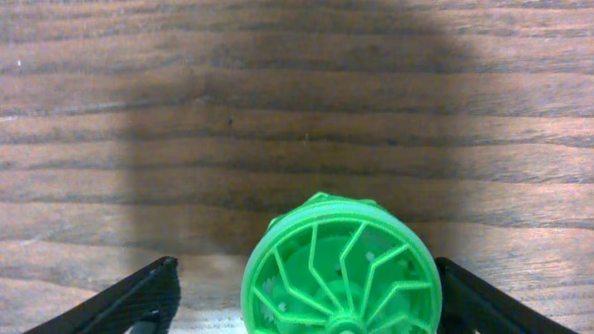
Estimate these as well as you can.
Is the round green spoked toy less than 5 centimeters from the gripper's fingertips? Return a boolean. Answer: true
